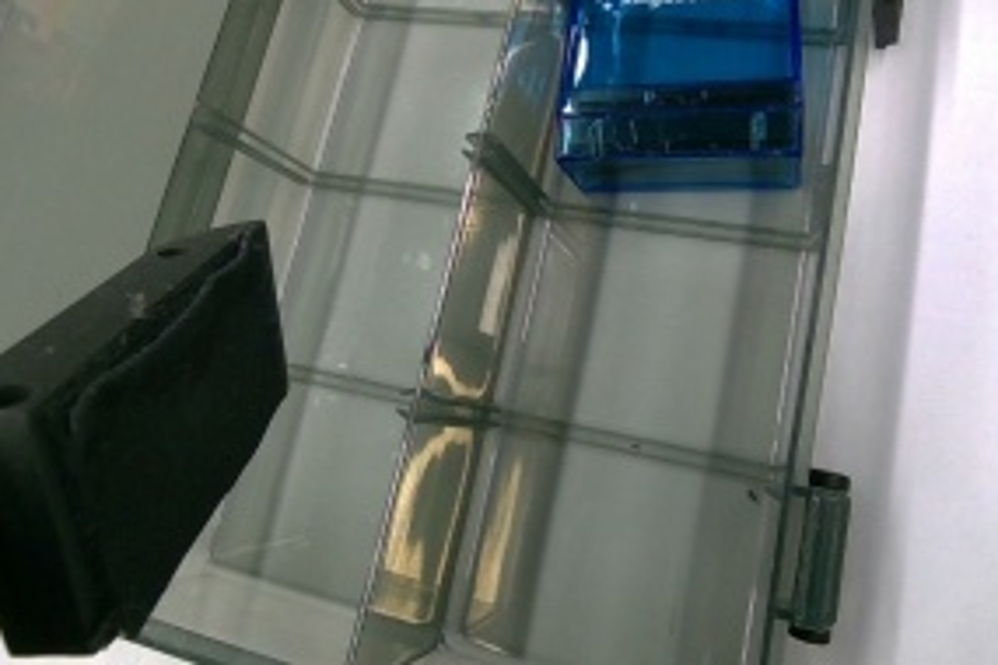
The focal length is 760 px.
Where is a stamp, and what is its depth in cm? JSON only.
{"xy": [684, 47], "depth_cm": 15.7}
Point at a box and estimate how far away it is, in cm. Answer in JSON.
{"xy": [383, 260], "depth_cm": 18.4}
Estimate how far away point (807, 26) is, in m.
0.174
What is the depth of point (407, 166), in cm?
19.0
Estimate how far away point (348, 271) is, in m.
0.186
